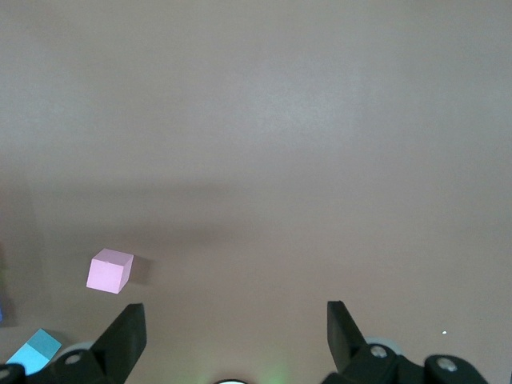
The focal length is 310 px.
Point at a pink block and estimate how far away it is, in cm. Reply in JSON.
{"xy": [110, 266], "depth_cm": 59.0}
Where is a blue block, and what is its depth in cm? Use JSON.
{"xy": [38, 351], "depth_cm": 63.1}
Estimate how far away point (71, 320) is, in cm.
67.5
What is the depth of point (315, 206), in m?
0.642
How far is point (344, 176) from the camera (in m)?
0.632
